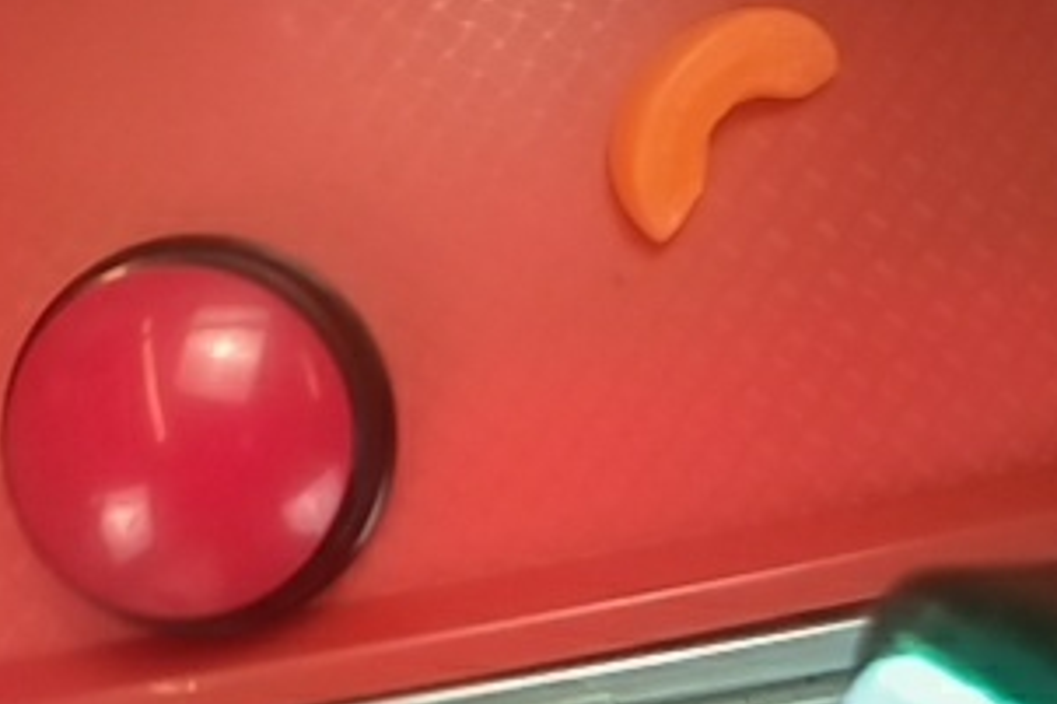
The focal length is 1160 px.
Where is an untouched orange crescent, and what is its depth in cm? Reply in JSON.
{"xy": [715, 113], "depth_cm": 25.8}
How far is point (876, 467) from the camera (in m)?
0.260
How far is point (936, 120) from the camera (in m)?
0.265
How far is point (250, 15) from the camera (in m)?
0.270
